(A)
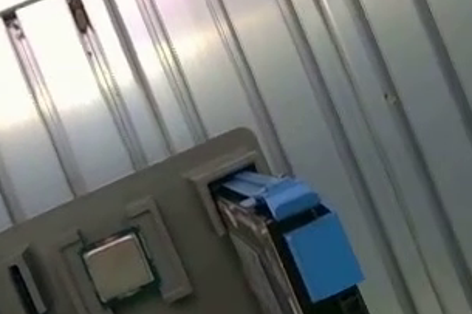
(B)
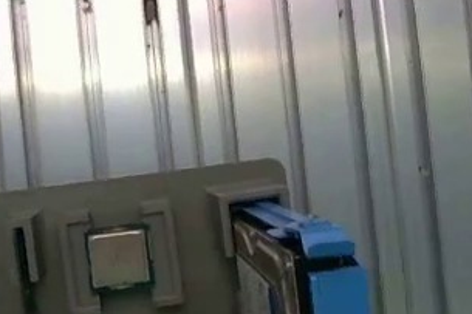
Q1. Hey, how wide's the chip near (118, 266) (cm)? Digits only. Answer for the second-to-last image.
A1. 3.2

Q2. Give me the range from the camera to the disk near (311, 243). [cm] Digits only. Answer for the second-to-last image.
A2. 21.3

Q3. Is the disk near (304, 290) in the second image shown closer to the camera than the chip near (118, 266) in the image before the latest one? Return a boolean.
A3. True

